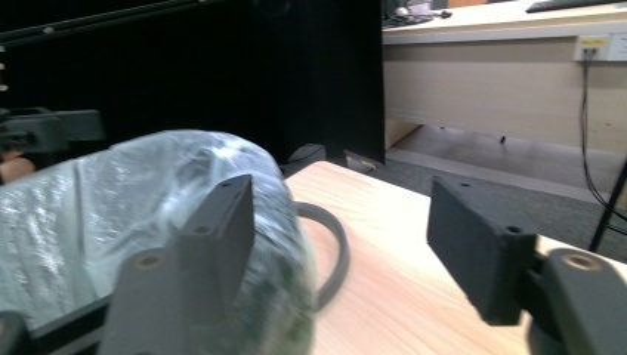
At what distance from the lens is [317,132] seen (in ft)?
6.47

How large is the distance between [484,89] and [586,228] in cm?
68.8

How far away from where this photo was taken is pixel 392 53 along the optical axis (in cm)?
167.4

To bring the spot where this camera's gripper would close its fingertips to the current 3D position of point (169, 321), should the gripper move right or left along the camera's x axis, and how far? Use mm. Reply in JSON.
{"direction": "left", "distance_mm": 31}

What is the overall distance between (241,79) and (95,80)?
60.4 centimetres

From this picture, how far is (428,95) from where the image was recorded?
1652 millimetres

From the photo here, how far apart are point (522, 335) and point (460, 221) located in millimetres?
335

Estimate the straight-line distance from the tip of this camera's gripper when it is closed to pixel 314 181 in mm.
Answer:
563

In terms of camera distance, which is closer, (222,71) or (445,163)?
(222,71)

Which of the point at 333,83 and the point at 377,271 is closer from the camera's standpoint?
the point at 377,271

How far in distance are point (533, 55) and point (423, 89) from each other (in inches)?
19.99

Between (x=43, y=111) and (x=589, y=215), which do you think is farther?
(x=589, y=215)

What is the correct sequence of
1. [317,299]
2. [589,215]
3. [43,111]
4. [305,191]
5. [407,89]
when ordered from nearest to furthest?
1. [43,111]
2. [317,299]
3. [305,191]
4. [589,215]
5. [407,89]

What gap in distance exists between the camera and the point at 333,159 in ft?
6.26

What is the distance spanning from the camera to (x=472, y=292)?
81 mm

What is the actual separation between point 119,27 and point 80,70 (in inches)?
7.61

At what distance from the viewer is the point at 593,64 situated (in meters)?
1.11

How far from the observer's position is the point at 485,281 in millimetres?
75

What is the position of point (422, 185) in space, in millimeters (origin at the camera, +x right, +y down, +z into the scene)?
(573, 48, 1681)

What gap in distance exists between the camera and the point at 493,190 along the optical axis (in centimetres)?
153.4

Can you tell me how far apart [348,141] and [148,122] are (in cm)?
99.6

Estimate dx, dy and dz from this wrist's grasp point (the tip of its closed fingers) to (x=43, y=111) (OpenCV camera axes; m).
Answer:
(-0.249, -0.065, 0.173)

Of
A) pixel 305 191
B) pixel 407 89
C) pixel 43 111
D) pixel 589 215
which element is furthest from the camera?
pixel 407 89

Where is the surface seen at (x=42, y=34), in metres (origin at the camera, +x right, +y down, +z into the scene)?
(-0.806, -0.423, 0.952)

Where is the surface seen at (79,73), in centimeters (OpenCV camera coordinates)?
(-76.7, -34.0, 104.7)

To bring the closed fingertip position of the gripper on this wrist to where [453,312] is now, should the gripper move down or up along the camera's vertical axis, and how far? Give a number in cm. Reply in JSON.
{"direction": "down", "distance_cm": 14.9}

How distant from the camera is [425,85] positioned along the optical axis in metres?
1.63
